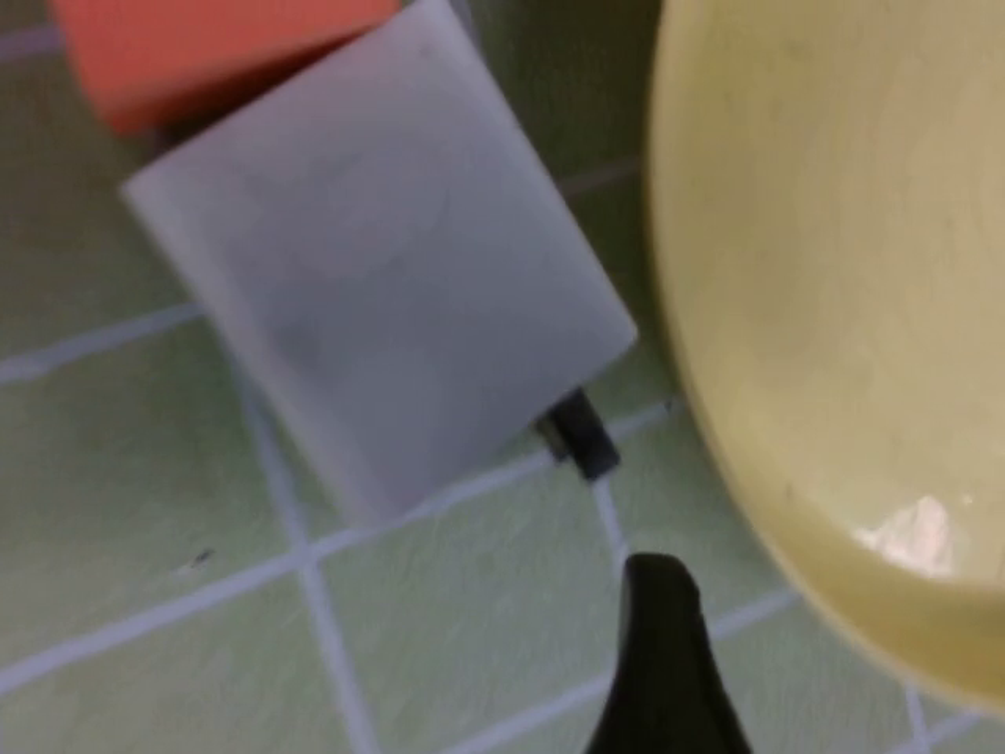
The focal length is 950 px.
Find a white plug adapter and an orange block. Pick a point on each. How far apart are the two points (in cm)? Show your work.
White plug adapter: at (376, 259), depth ≈ 11.3 cm
Orange block: at (203, 47), depth ≈ 10.1 cm
Difference in the image plane ≈ 2.6 cm
Depth difference = 11.3 - 10.1 = 1.2 cm
Total distance = √(difference in the image plane² + depth difference²) = √(2.6² + 1.2²) = 2.9 cm
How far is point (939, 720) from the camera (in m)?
0.182
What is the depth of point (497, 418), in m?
0.118
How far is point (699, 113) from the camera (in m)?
0.155
